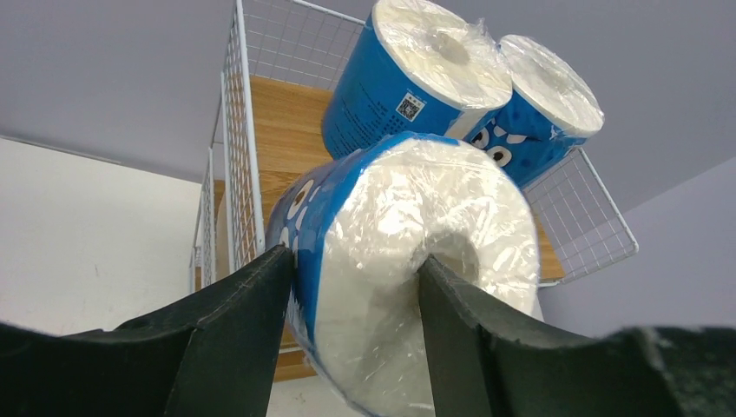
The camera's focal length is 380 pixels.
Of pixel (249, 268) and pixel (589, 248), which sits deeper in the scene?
Pixel (589, 248) is the more distant one.
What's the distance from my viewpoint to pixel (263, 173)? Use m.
Approximately 0.260 meters.
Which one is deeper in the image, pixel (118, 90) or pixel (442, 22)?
Pixel (118, 90) is further.
